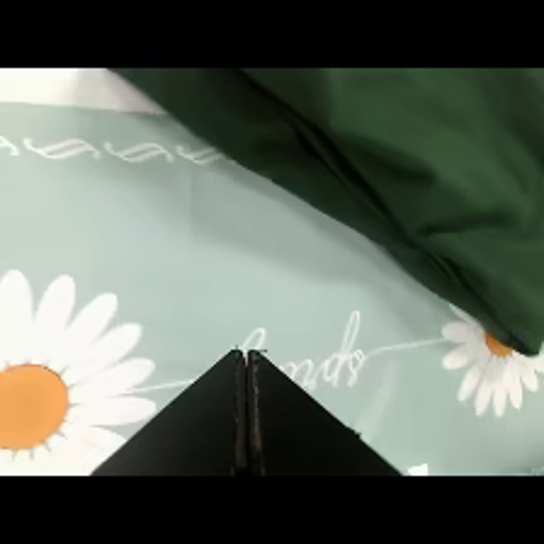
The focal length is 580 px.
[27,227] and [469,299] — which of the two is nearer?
[27,227]

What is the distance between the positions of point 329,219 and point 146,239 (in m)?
0.109

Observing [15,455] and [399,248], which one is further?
[399,248]

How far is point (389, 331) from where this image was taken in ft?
1.176

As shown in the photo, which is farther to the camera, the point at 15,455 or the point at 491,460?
the point at 491,460

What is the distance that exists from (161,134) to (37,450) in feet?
0.519

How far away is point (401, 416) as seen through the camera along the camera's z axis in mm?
365

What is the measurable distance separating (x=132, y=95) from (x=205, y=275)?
0.309 feet

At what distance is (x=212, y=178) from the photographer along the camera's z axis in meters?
0.300

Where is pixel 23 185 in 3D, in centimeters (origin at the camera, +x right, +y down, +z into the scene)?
(-10.1, -4.2, 25.5)

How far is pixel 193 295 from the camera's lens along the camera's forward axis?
0.296 meters

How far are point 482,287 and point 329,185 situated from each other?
0.118 metres

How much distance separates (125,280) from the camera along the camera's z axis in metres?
0.279

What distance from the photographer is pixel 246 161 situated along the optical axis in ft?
0.997

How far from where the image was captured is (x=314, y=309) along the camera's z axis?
332 mm

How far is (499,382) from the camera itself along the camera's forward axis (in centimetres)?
40.7

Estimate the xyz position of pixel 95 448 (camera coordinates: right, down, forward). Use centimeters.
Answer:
(-7.4, 7.8, 27.4)

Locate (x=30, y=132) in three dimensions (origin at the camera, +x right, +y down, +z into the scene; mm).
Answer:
(-98, -65, 256)

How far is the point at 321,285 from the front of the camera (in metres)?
0.334

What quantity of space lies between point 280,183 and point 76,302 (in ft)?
0.406

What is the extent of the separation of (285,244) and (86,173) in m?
0.112
